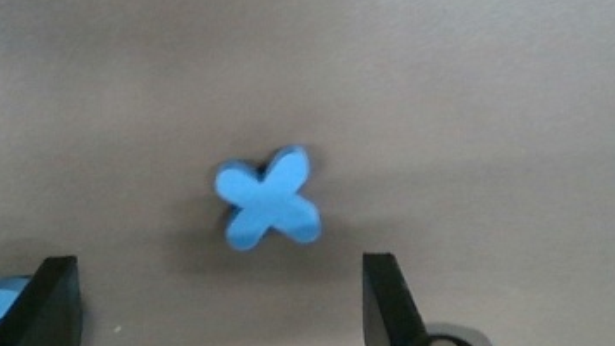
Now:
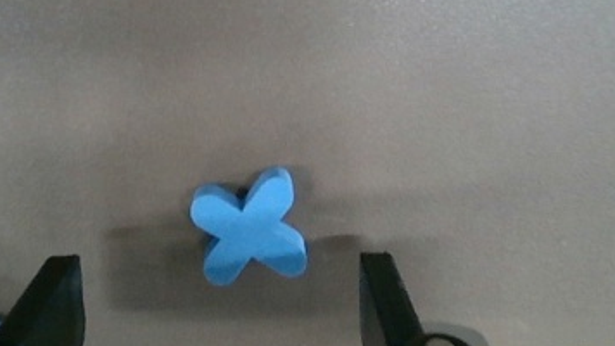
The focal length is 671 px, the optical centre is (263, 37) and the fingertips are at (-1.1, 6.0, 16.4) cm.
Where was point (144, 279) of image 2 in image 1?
[173, 245]
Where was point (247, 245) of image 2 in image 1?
[266, 214]
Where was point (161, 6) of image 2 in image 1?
[190, 1]
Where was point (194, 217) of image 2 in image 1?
[218, 189]
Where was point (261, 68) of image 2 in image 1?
[278, 57]
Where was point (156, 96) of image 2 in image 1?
[184, 81]
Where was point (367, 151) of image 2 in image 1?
[373, 131]
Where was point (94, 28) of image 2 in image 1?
[130, 20]
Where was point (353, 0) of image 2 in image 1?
out of view
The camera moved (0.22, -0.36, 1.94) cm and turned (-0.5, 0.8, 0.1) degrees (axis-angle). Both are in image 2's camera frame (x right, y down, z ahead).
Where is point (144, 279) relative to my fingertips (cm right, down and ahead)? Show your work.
In image 1: (173, 245)
Lens distortion: small
With the camera's turn undone = (173, 245) rotated by (0.5, -0.8, -0.1) degrees = (164, 239)
Shift in y = 239 − 279 = -40 px
Pixels from centre = 239 − 37 = 202 px
Depth = (focal length × move down − pixels from centre × move ahead) / shift = (671 × (-0.36) − 202 × 1.94) / (-40) = (-241.56 − 391.88) / (-40) = -633.44 / (-40) = 15.8 cm
Right of the camera = (x − centre x) × depth / focal length = (144 − 263) × 15.8 / 671 = -2.8 cm
Down from the camera = (y − centre y) × depth / focal length = (279 − 37) × 15.8 / 671 = 5.7 cm
From the fingertips = (right, down, depth) − fingertips = (-2.8, 5.7, 15.8) − (-1.1, 6.0, 16.4) = (-1.7, -0.3, -0.6) cm
Would closing now pinch that exact spot? yes
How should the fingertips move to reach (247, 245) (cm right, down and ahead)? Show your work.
In image 1: (266, 214)
Lens distortion: small
With the camera's turn undone = (266, 214) rotated by (0.5, -0.8, -0.1) degrees = (257, 208)
Shift in y = 208 − 245 = -37 px
Pixels from centre = 208 − 37 = 171 px
Depth = (focal length × move down − pixels from centre × move ahead) / shift = (671 × (-0.36) − 171 × 1.94) / (-37) = (-241.56 − 331.74) / (-37) = -573.3 / (-37) = 15.5 cm
Right of the camera = (x − centre x) × depth / focal length = (247 − 263) × 15.5 / 671 = -0.4 cm
Down from the camera = (y − centre y) × depth / focal length = (245 − 37) × 15.5 / 671 = 4.8 cm
From the fingertips = (right, down, depth) − fingertips = (-0.4, 4.8, 15.5) − (-1.1, 6.0, 16.4) = (0.7, -1.2, -0.9) cm
Would closing now pinch that exact spot? maybe
